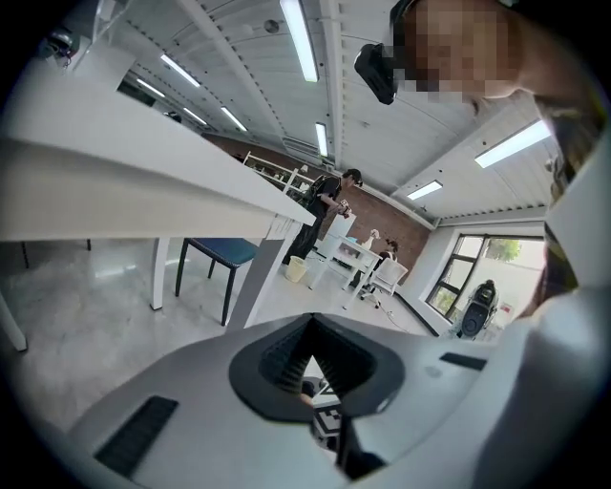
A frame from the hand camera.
**I'd like the distance from the camera to the blue chair located at (219, 250). Report lengths in feet. Just the number.**
2.2

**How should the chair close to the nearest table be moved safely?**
Grip it firmly by its seat or frame and lift it clear of the table legs before moving it.

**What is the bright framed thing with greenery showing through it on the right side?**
It is a window with a dark frame.

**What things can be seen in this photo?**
There are white tables, chairs, a bin, a window, ceiling lights, a few people and a gripper.

